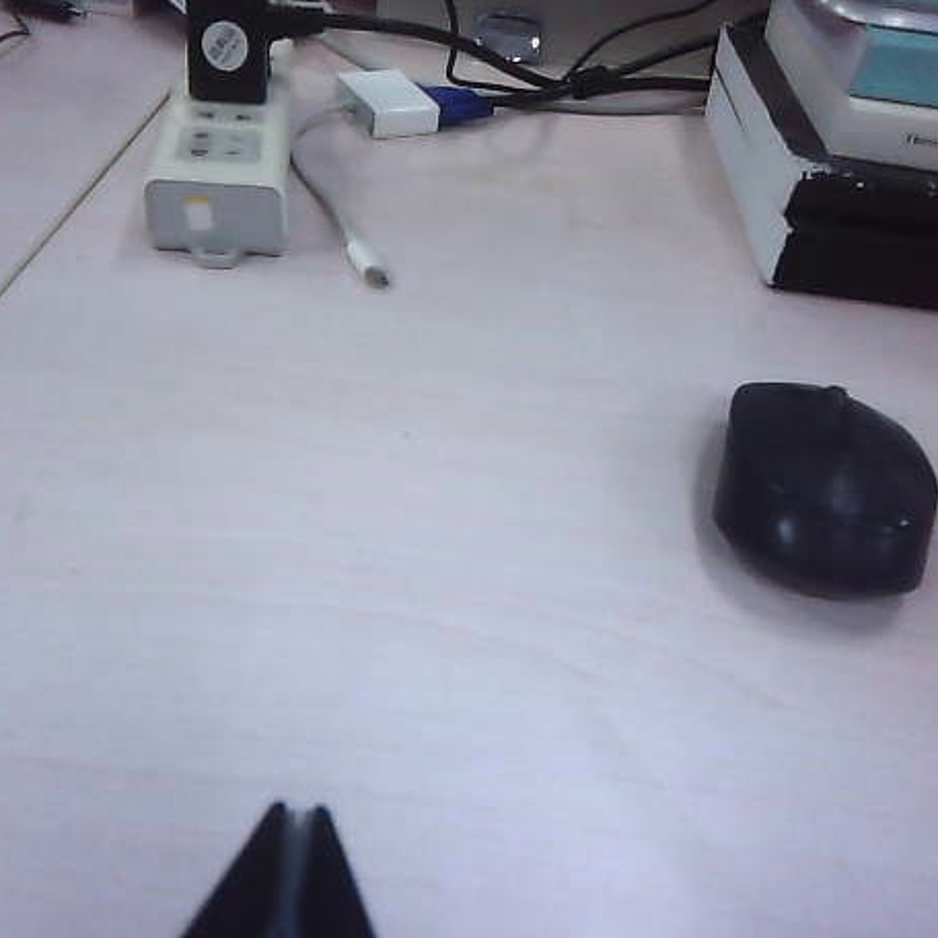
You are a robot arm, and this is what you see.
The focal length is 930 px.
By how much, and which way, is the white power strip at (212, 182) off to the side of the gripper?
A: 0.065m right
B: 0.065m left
B: 0.065m left
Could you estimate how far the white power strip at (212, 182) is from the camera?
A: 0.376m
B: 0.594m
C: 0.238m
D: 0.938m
A: 0.376m
